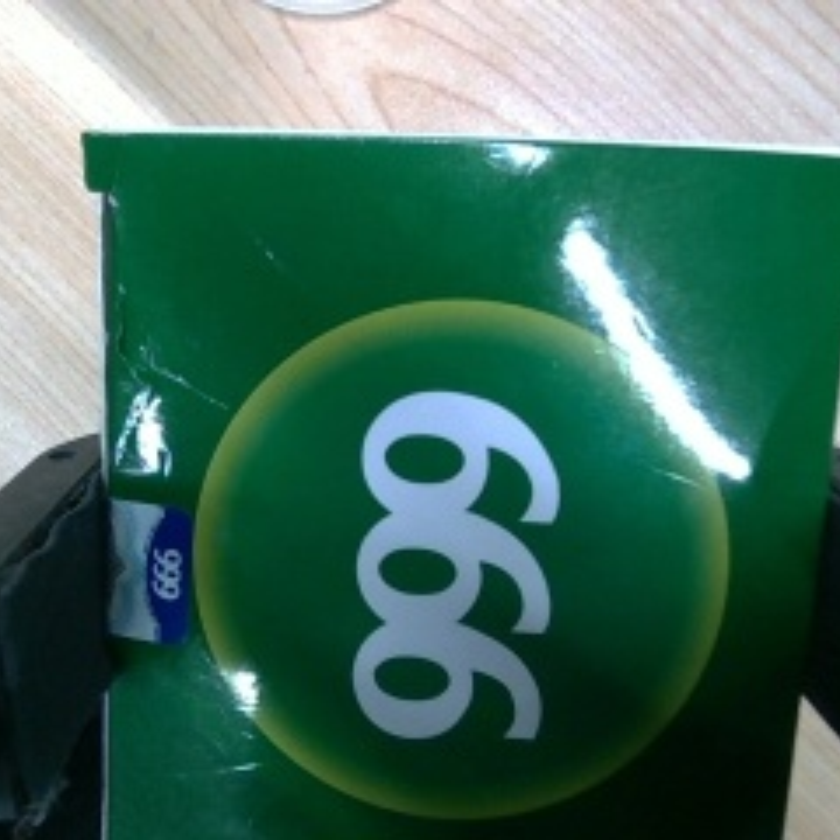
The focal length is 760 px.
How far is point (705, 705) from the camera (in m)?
0.077
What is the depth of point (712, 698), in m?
0.077
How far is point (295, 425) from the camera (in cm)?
7.6
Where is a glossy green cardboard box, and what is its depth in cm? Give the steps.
Position in the image: (477, 344)
Opposite edges: (110, 484), (824, 484)
Size in pixels = 824 - 110 = 714 px
Actual size ≈ 7.2 cm
Distance from the camera = focal length · actual size / size in pixels = 760 · 7.2 / 714 = 7.7 cm
